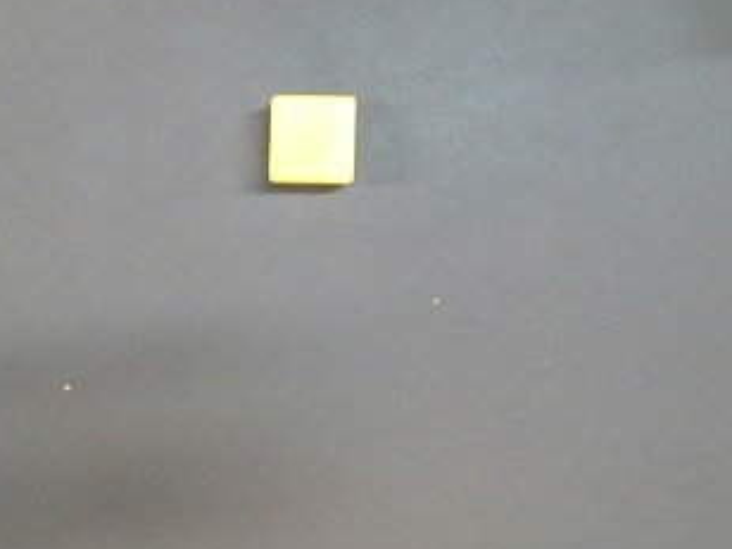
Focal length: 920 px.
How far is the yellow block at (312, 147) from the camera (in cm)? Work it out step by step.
Actual span: about 5.4 cm
Edges: (312, 93), (312, 188)
Span in the image = 188 - 93 = 95 px
Distance = focal length * actual span / span in the image = 920 * 5.4 / 95 = 52.3 cm
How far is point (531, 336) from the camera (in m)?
0.592
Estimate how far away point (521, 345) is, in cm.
59.3
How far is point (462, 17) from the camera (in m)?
0.562
